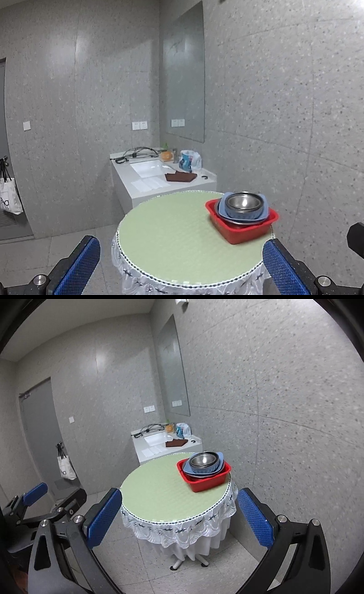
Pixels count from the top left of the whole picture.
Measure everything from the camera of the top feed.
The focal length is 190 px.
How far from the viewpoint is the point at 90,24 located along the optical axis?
175.5 cm

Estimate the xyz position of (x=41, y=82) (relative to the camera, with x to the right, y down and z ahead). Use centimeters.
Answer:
(-151.4, -79.4, 167.2)

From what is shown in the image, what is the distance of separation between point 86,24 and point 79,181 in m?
1.84

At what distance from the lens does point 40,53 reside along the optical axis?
1609 mm

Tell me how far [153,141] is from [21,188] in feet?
5.66

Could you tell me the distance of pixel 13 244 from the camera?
1585 millimetres

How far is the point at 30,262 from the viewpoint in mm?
1383

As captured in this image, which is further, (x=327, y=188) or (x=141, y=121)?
(x=141, y=121)

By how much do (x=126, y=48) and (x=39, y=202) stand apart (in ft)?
6.74

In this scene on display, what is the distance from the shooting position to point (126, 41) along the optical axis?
192.1 cm

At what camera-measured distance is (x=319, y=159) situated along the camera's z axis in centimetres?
77.3

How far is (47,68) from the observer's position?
1672mm

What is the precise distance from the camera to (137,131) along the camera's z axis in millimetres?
2106

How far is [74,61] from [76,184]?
4.577 ft

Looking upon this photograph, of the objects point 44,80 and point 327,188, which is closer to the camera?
point 327,188

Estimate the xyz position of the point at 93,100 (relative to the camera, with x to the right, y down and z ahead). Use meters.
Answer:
(-0.928, -0.534, 1.913)

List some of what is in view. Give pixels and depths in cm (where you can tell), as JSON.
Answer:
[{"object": "round green table", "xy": [177, 239]}, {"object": "white counter", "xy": [175, 185]}, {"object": "light-blue plate", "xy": [265, 212], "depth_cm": 63.5}]

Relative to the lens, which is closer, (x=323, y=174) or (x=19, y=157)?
(x=323, y=174)
